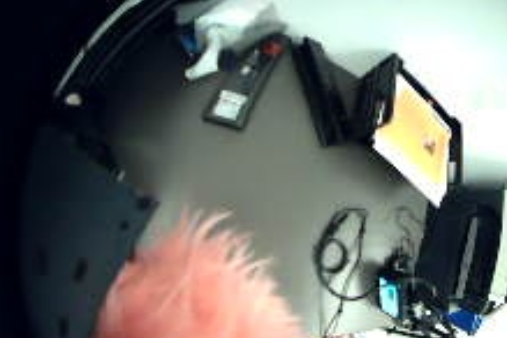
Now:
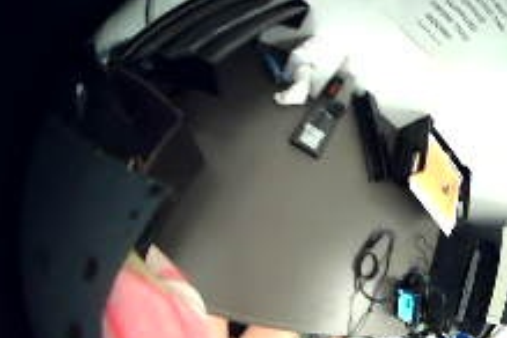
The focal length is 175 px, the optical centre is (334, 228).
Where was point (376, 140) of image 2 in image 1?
[323, 94]
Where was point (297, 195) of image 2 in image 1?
[221, 183]
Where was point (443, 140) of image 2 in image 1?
[420, 84]
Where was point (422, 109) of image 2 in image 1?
[386, 48]
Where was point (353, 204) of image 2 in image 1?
[300, 181]
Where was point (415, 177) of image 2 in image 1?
[381, 132]
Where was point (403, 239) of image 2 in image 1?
[380, 215]
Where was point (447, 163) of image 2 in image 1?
[429, 114]
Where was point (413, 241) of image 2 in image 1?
[393, 216]
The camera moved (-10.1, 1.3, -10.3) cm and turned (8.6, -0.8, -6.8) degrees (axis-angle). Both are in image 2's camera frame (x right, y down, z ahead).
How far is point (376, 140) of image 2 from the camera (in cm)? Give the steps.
Same point in image 1: (323, 94)
Lens distortion: too large to triangulate
Depth ~ 44.1 cm
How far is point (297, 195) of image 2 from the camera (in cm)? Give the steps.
Same point in image 1: (221, 183)
Lens distortion: too large to triangulate
Depth ~ 37.8 cm
